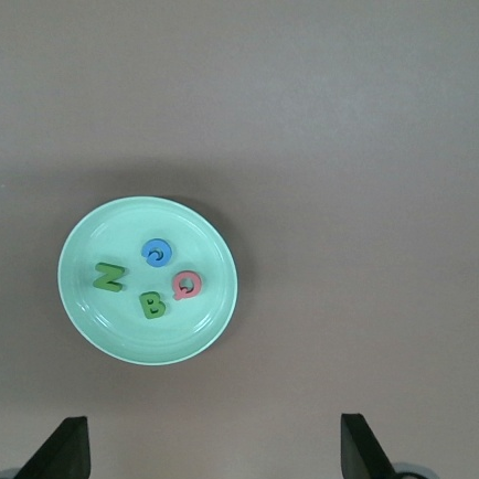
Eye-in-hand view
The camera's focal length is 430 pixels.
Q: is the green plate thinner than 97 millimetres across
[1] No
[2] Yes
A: 1
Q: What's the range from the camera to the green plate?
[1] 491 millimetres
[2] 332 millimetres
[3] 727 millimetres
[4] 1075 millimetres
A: 1
